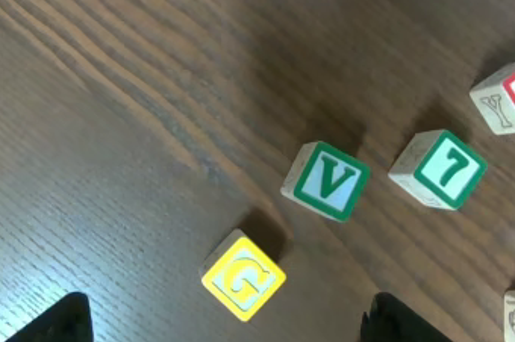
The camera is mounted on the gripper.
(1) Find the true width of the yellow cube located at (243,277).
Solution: around 1.3 in
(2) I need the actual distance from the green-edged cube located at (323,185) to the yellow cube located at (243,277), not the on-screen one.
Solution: around 2.3 in
